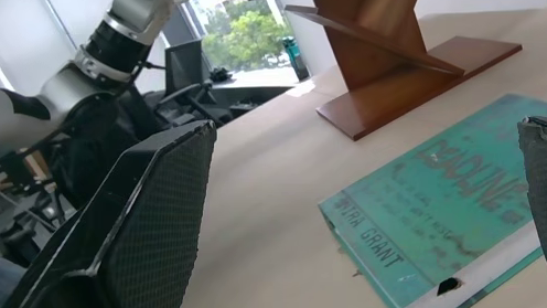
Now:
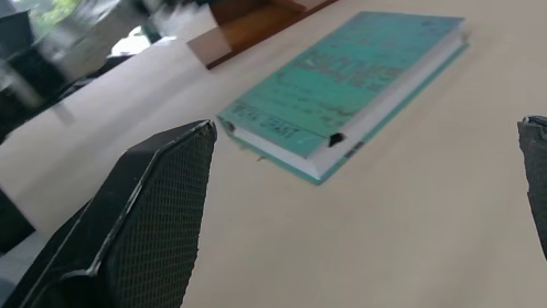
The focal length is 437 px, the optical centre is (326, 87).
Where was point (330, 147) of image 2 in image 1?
[438, 296]
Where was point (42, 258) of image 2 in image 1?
on the gripper
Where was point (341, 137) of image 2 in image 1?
[456, 283]
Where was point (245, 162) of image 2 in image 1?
[340, 274]
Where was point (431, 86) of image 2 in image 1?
out of view
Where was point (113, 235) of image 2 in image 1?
on the gripper
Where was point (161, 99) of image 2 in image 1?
[277, 162]
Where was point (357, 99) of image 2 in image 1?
[485, 232]
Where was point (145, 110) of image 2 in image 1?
[259, 172]
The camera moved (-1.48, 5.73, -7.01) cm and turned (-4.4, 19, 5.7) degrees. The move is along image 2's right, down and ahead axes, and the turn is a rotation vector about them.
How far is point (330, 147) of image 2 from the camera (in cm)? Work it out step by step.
In image 1: (438, 296)
Lens distortion: small
With the camera's turn undone = (438, 296) rotated by (4.4, -19, -5.7) degrees = (307, 245)
Parallax in y = 245 − 147 = 98 px
Pixels from centre = 245 − 87 = 158 px
Depth = (focal length × move down − pixels from centre × move ahead) ÷ parallax = (437 × 5.73 − 158 × (-7.01)) ÷ 98 = (2504.01 − (-1107.58)) ÷ 98 = 3611.59 ÷ 98 = 36.9 cm
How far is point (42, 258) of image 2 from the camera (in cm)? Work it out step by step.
In image 1: it moves with the camera, so can't triangulate
Estimated depth ≈ 5.9 cm
